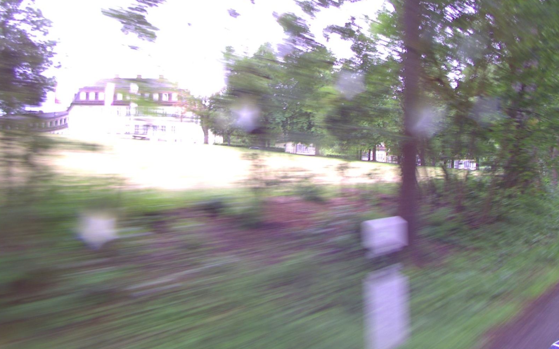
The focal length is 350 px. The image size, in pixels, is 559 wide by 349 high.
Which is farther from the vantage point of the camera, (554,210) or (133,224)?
(554,210)

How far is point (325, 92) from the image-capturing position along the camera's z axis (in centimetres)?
468

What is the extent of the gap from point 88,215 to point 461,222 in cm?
741

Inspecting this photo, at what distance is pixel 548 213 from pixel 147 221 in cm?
1175

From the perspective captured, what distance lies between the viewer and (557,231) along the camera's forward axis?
9557 mm

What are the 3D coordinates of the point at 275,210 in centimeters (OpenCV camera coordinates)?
(-8, 73, 744)

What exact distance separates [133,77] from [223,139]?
9.53ft

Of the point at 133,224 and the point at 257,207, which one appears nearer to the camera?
the point at 133,224

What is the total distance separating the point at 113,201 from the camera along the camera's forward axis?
19.5ft

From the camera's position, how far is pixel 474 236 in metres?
7.75

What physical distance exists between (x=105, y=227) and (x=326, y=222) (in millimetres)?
4038

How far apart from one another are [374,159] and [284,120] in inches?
1802

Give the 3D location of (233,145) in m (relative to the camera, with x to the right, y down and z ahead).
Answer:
(-1.01, -0.61, 7.75)

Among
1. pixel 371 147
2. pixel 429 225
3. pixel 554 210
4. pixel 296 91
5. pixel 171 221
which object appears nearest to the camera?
pixel 296 91

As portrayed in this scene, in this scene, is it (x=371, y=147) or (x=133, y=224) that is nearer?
(x=133, y=224)

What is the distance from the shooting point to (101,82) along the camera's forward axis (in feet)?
23.8

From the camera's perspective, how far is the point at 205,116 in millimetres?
7308

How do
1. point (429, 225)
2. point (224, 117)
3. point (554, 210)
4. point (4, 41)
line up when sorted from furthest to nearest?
point (554, 210) > point (224, 117) > point (429, 225) > point (4, 41)

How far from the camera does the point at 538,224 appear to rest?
9669 millimetres

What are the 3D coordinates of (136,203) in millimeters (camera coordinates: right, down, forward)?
(-2520, 496, 6189)

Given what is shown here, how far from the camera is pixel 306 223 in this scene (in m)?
6.91

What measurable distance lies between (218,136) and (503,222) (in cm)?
774

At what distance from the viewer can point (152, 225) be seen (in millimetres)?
5794
